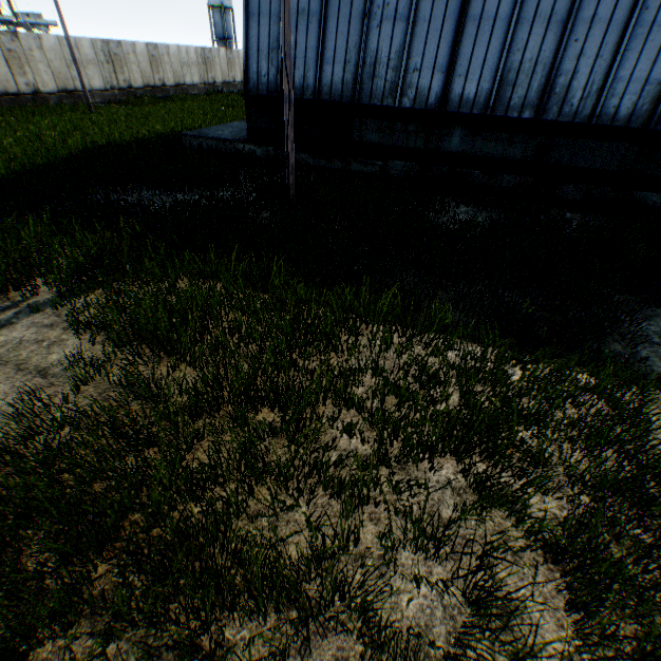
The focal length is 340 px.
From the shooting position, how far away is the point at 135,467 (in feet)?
11.3

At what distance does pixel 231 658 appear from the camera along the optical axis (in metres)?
2.40

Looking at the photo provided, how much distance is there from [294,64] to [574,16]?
837cm

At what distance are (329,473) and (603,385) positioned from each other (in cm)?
369

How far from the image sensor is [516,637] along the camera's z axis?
2317 mm

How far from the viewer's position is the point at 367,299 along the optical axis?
5.50 m

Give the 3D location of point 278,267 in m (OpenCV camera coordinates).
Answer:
(-0.98, -1.18, 6.34)

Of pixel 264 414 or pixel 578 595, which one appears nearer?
pixel 578 595

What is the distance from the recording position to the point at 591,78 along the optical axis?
9.53 meters

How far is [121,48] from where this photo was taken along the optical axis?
2470cm

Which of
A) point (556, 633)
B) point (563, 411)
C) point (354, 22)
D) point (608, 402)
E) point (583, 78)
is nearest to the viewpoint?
point (556, 633)

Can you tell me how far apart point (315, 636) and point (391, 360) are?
123 inches

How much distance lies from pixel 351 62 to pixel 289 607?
14004 mm

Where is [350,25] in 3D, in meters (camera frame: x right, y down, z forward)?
(0.63, -9.80, 10.81)

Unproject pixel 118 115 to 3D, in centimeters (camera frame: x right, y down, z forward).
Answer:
(-1189, -1207, 1891)

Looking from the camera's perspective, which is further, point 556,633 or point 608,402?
point 608,402

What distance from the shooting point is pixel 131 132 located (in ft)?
49.4

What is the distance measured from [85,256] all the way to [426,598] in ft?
23.8

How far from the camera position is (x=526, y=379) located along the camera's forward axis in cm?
460

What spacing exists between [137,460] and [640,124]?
46.9ft

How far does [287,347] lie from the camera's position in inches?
179

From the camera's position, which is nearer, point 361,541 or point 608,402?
point 361,541

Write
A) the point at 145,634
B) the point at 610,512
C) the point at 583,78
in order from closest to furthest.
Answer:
the point at 145,634
the point at 610,512
the point at 583,78
